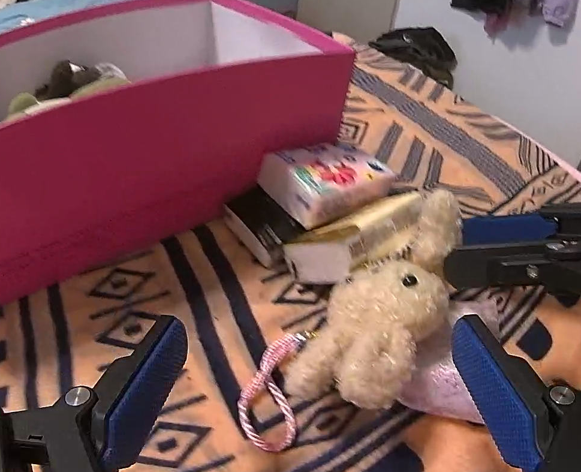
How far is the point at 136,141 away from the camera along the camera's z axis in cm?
16.9

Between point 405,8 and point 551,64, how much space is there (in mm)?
812

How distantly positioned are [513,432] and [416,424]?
107 mm

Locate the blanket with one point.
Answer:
(18, 397)

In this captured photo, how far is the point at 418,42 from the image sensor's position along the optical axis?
137.4cm

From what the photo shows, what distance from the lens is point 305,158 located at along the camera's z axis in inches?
8.91

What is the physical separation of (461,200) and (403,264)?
0.170 meters

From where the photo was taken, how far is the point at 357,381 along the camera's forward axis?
0.116m

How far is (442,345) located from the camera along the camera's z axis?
15.8 centimetres

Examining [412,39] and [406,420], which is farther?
[412,39]

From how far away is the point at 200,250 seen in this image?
224mm

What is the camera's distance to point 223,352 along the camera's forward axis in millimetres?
180

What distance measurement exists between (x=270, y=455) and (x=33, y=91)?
38.3cm

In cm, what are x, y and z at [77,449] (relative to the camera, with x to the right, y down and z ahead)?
(-4.2, 4.2, 5.5)

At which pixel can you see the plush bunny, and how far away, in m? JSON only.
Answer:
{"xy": [378, 325], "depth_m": 0.135}

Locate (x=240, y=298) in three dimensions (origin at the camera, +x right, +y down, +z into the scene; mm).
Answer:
(-28, 35, 204)

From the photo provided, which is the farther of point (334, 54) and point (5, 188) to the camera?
point (334, 54)

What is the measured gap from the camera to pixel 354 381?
116 millimetres

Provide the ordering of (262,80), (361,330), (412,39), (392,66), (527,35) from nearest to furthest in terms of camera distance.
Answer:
(361,330) < (262,80) < (392,66) < (527,35) < (412,39)
